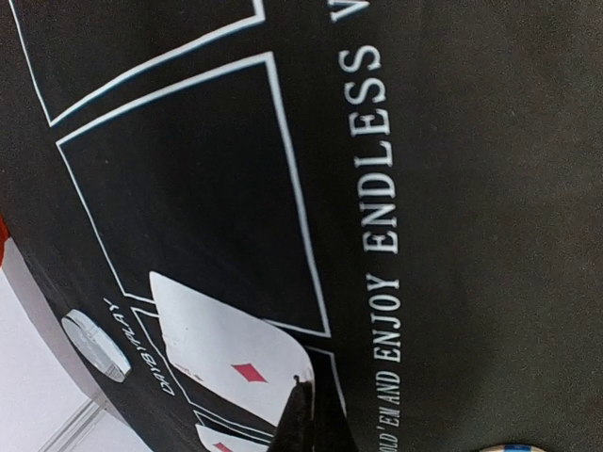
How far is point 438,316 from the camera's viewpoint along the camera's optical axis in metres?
0.066

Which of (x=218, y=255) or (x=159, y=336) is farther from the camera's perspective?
(x=159, y=336)

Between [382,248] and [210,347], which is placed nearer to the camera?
[382,248]

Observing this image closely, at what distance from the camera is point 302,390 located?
8.4cm

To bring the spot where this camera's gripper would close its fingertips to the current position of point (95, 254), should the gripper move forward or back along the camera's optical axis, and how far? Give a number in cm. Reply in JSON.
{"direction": "forward", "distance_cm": 2.3}

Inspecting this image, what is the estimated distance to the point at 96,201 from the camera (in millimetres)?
97

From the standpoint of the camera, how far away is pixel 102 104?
0.072 m

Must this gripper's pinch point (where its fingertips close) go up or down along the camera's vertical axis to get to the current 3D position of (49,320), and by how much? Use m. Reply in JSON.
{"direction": "down", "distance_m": 0.040}

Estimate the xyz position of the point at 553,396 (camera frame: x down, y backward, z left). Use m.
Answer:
(0.045, -0.063, -0.068)

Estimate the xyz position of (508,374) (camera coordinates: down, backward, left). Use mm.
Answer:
(36, -65, -51)

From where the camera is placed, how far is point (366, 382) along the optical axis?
86 mm

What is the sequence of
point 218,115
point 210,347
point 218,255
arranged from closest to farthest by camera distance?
point 218,115
point 218,255
point 210,347

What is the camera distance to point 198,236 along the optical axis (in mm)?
83

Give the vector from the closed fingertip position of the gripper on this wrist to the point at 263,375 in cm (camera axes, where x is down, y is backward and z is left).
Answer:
(-0.3, -1.0, 1.8)

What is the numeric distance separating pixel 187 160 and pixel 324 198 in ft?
0.117

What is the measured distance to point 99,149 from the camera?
8.2 cm

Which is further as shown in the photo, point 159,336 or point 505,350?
point 159,336

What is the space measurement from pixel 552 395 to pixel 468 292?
0.153ft

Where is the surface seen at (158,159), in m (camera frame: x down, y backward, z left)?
(-0.020, -0.075, 0.040)

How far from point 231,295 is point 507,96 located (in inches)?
3.26

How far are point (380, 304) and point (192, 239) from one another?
5.3cm

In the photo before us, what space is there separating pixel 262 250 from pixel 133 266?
2.43 inches

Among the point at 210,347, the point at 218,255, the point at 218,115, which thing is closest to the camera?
the point at 218,115

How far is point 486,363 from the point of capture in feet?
0.218

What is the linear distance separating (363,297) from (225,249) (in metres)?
0.037

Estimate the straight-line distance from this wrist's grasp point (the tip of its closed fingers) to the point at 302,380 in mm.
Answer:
7

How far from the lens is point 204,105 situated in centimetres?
6.3
